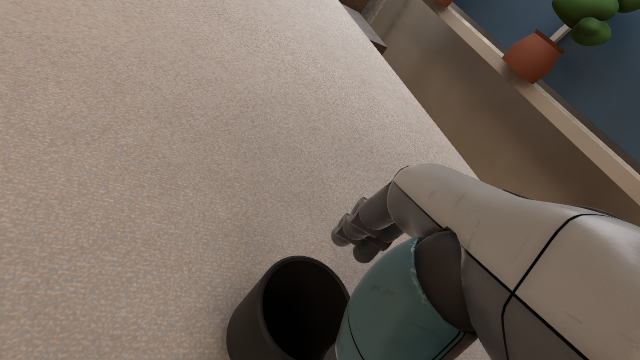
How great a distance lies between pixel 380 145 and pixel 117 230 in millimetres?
450

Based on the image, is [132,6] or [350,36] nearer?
[132,6]

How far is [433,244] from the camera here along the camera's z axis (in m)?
0.093

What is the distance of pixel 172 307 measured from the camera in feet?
0.750

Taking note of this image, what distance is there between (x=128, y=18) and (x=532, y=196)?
2096 millimetres

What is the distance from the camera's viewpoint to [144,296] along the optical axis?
0.224 metres

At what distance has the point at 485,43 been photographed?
1.577 meters

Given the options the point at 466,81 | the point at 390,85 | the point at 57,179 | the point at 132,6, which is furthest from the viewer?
the point at 466,81

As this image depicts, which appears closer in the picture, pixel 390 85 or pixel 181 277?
pixel 181 277

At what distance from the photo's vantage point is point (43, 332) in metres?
0.185

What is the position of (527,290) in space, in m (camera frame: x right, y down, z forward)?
(0.046, 0.024, 0.065)

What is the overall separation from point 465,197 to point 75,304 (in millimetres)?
251

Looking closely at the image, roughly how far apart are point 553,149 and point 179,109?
2032 millimetres

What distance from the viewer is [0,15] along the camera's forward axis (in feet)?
1.032

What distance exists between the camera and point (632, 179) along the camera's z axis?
3.760 ft

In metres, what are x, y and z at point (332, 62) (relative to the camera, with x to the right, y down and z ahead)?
(0.030, -0.285, 0.716)

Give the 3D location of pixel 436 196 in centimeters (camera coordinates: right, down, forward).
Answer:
(4.3, 0.6, 10.9)

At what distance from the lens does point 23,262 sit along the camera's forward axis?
201 mm

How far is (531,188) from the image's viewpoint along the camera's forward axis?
1.788 metres

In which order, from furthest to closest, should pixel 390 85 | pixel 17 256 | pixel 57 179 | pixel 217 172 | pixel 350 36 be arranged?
pixel 350 36
pixel 390 85
pixel 217 172
pixel 57 179
pixel 17 256

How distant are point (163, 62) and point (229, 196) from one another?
22.6 centimetres

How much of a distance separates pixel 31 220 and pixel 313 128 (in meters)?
0.358
